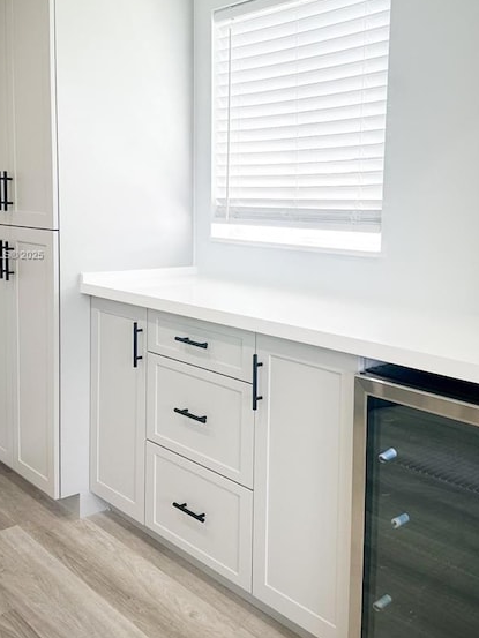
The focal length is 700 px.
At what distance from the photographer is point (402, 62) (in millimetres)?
2109

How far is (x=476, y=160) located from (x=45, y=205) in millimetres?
1580

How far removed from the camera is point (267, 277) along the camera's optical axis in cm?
269

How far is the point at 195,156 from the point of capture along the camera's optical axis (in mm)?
2973

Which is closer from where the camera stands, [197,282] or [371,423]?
[371,423]

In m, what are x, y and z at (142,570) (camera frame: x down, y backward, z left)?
(0.85, -2.47, 0.33)

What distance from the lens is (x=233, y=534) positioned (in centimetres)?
221

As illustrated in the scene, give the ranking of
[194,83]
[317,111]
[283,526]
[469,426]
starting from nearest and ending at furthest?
1. [469,426]
2. [283,526]
3. [317,111]
4. [194,83]

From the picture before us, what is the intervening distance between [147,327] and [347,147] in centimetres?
94

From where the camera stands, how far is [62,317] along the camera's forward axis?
2.70 meters

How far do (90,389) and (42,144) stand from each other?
38.2 inches

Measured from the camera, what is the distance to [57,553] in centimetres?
259

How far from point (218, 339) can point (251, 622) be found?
850 mm

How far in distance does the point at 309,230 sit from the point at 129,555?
4.37 ft

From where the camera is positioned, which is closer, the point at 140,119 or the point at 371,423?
the point at 371,423

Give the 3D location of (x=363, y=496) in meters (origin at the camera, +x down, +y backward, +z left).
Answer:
(0.43, -1.74, -0.30)

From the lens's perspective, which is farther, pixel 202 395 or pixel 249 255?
pixel 249 255

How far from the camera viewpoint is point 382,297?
227cm

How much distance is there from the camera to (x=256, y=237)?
9.14 ft

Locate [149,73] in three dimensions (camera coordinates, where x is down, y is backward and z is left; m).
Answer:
(-1.00, -2.77, 0.37)

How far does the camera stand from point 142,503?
8.52 feet

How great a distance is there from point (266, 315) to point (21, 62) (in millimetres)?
1541

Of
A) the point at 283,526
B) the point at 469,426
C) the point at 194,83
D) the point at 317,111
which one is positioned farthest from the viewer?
the point at 194,83
